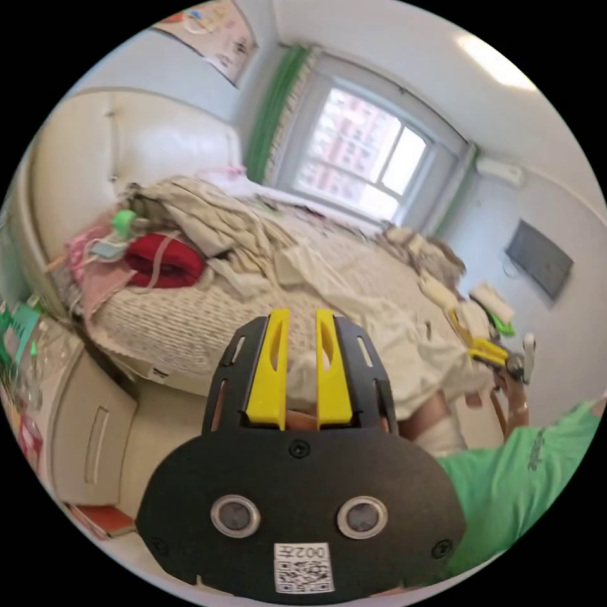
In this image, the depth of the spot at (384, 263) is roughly 1.22 meters.
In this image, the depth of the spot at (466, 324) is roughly 0.82 meters.
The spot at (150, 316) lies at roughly 0.35 meters from the camera.
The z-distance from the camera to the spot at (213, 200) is 0.45 meters.
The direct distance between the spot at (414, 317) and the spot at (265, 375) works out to 0.88 meters.
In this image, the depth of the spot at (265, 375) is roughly 0.08 meters.
